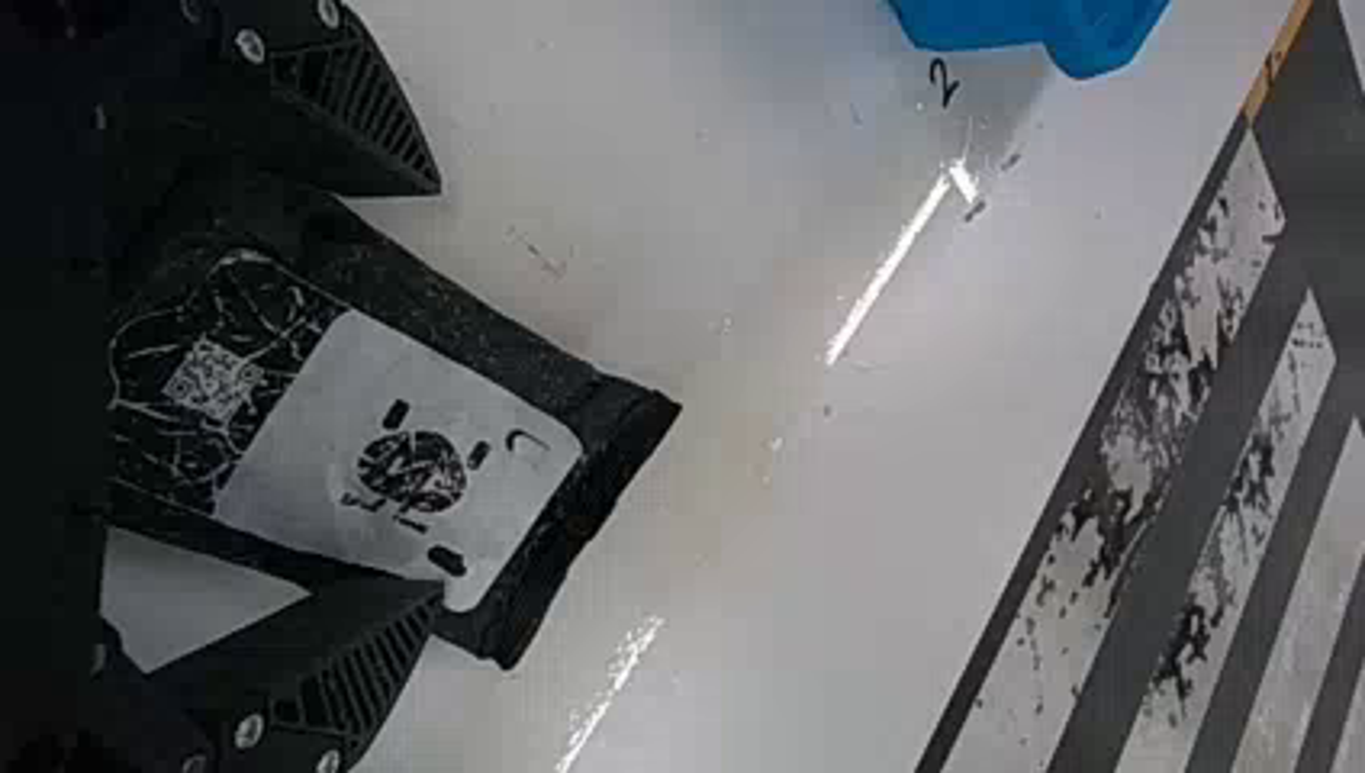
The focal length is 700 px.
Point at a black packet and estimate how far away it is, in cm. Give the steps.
Position in the image: (278, 307)
Endpoints: (258, 569), (437, 274)
Apparent span = sqrt((437 - 258)**2 + (569 - 274)**2) = 345 px
Real span ~ 8.0 cm
Depth = focal length * real span / apparent span = 700 * 8.0 / 345 = 16.2 cm
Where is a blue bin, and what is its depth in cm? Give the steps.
Position in the image: (1092, 33)
Endpoints: (912, 38), (1144, 38)
Apparent span = 1144 - 912 = 232 px
Real span ~ 8.0 cm
Depth = focal length * real span / apparent span = 700 * 8.0 / 232 = 24.1 cm
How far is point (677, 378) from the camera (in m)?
0.24
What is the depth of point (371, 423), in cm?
16.4
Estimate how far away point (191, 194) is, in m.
0.15
